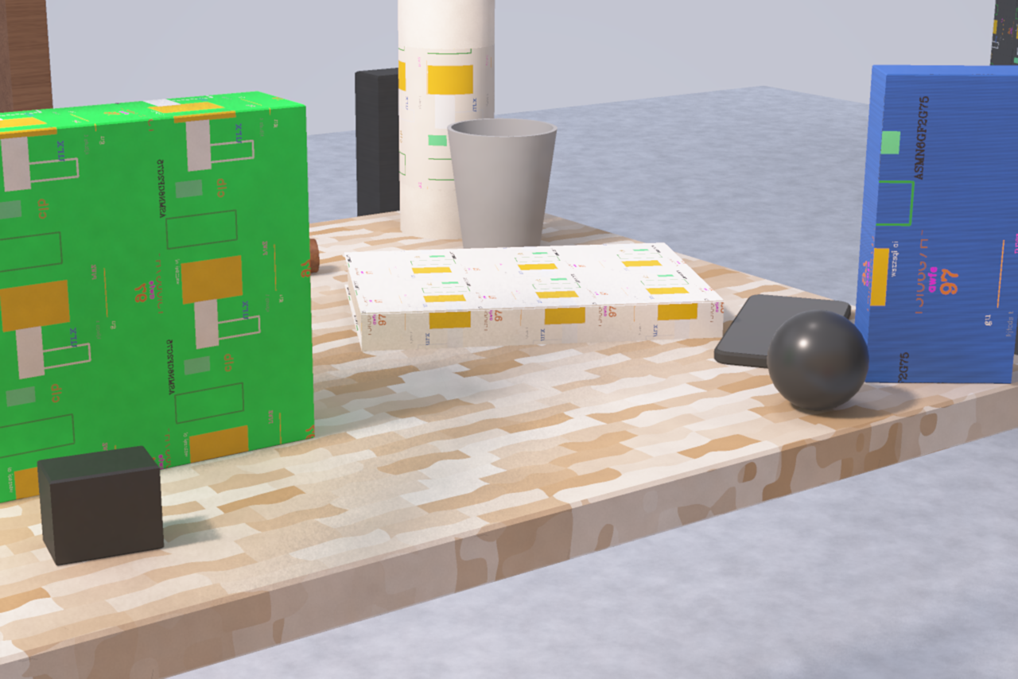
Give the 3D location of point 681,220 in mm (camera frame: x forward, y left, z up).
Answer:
(4829, -480, 332)

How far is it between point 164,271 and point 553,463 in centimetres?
22.0

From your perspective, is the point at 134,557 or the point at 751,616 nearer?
the point at 134,557

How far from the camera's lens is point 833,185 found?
5310mm

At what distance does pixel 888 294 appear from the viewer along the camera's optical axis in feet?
3.32

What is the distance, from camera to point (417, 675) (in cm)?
225.1

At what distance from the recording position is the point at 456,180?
1.31 m

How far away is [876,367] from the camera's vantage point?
1.02m

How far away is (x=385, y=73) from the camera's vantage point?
3270 mm

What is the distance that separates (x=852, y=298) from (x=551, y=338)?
305.4cm

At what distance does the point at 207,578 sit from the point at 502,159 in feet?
1.92

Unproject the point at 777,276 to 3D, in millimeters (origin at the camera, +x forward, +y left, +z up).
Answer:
(4245, -658, 155)

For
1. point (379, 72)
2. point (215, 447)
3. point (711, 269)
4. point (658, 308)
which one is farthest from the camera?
point (379, 72)

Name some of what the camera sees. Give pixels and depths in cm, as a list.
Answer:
- block (100, 505): 76.9 cm
- book (527, 296): 111.5 cm

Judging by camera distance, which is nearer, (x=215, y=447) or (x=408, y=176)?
(x=215, y=447)

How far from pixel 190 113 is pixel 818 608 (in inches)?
70.05

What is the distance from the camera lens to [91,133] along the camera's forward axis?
2.683 feet

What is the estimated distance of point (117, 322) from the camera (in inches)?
33.41
